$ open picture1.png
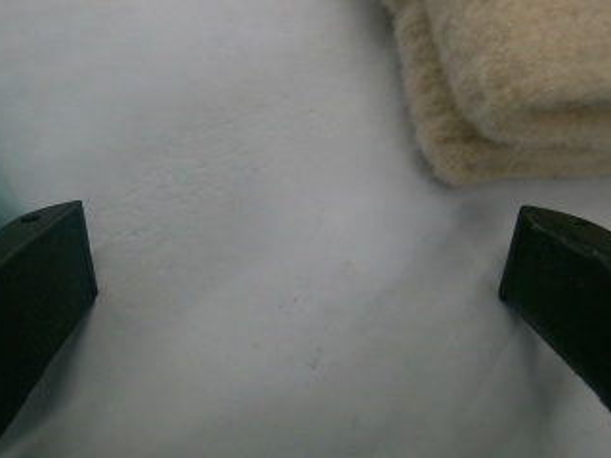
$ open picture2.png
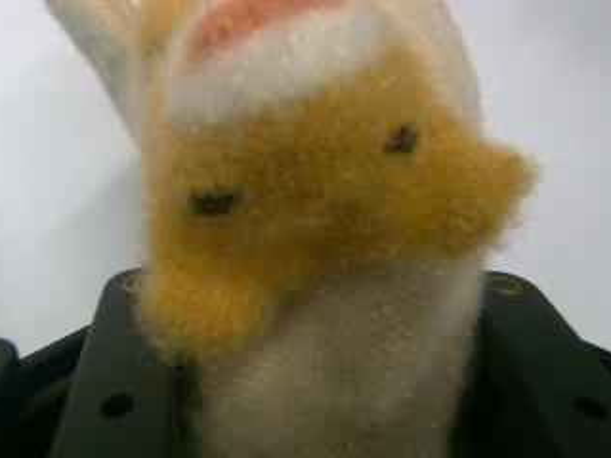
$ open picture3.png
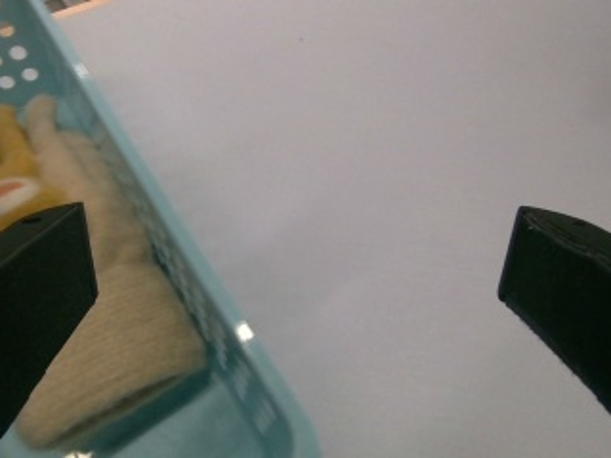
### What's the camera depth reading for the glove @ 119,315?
16.0 centimetres

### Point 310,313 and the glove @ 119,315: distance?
9.6 centimetres

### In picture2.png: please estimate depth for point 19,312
15.6 centimetres

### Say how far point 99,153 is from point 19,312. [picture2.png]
7.4 centimetres

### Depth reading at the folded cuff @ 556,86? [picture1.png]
8.6 centimetres

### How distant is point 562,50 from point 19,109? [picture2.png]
27.2 centimetres

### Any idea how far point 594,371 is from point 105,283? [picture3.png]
16.0 centimetres

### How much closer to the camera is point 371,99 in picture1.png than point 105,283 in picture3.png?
4.3 centimetres

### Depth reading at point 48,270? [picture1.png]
6.8 centimetres

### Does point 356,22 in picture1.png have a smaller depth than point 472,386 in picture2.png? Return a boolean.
False

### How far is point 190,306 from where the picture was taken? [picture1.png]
9.2 centimetres

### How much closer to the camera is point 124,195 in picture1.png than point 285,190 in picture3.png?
15.4 centimetres

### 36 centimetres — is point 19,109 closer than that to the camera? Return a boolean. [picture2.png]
True

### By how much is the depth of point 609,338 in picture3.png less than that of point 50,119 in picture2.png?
11.2 centimetres

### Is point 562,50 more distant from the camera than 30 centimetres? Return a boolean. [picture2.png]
False

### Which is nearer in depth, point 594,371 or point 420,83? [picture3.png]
Point 594,371

